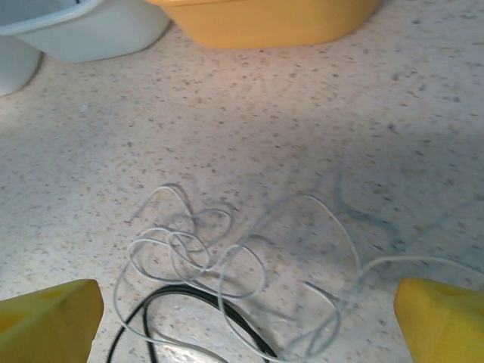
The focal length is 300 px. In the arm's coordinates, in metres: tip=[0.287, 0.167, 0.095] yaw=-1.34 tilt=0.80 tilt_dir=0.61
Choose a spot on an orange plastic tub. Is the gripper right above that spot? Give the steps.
Orange plastic tub: at (215, 23)
Where the gripper would land: (299, 281)
Error right in the picture ≈ -0.032 m
Error up in the picture ≈ 0.148 m
Picture right, in the arm's axes = (cos(yaw), sin(yaw)) = (cos(-1.34), sin(-1.34)) = (0.229, -0.973)
Picture up, in the arm's axes = (-sin(yaw), cos(yaw)) = (0.973, 0.229)
Move = error right · picture right + error up · picture up = -0.032 · (0.229, -0.973) + 0.148 · (0.973, 0.229) = (0.137, 0.065) m
Goal = tip + move = (0.287, 0.167) + (0.137, 0.065) = (0.424, 0.232) m
Distance to move = √(0.137² + 0.065²) = 0.152 m
Lined up (within 0.02 m)? 0.152 ≥ 0.02, so no
